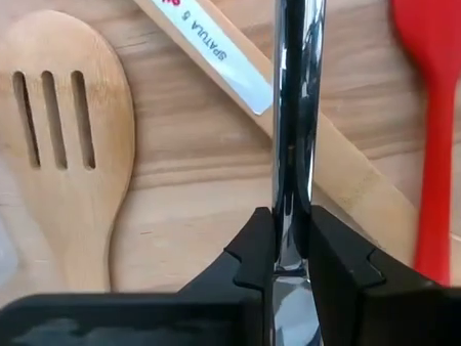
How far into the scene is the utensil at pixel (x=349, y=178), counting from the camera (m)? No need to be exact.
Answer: Around 0.14 meters.
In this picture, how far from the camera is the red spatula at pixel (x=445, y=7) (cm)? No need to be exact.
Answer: About 12 centimeters from the camera.
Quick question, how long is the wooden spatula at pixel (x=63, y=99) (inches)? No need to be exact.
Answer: Estimated 5 inches.
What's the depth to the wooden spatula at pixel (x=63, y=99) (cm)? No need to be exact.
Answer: I'd say 14 centimeters.
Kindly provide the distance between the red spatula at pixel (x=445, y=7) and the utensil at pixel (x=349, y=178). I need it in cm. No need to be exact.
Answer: The distance is about 7 centimeters.
